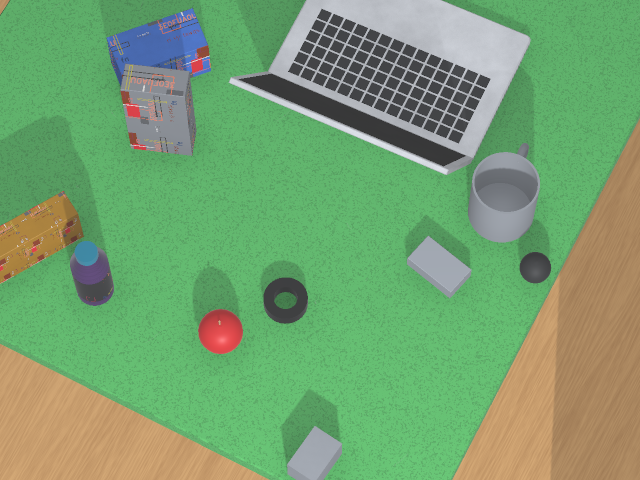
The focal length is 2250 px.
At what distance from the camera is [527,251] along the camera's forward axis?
3.082 meters

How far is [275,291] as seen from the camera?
303.9cm

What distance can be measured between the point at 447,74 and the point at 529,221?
0.257 meters

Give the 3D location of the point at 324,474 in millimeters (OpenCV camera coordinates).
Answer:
(6, 306, 2941)

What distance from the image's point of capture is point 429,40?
3.196 m

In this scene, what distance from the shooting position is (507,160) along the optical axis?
120.07 inches

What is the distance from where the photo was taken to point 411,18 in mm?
3210

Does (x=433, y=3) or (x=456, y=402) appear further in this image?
(x=433, y=3)

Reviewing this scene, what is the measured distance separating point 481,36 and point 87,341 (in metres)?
0.709

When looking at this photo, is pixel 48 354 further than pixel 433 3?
No

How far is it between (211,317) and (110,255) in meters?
0.188

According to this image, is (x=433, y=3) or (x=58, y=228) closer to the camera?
(x=58, y=228)

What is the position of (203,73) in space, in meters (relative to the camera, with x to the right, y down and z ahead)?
(-0.165, -0.236, 3.188)

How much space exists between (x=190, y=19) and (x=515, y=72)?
464 mm

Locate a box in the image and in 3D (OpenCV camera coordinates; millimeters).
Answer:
(162,45), at (-218, -269, 3119)

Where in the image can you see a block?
(315,456)

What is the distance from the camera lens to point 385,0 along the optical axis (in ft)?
10.568

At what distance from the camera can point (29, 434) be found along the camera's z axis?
375.3 centimetres

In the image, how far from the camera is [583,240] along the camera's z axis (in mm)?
3888
